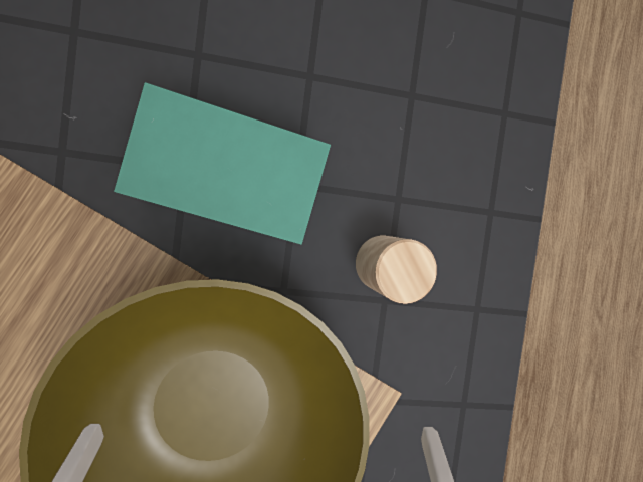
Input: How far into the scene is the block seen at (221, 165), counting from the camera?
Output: 0.185 meters.
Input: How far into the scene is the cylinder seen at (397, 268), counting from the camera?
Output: 0.209 meters.
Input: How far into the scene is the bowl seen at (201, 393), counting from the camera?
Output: 0.228 meters.
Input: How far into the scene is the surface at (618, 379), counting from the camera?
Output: 1.186 meters.
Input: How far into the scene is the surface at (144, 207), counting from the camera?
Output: 0.222 meters.
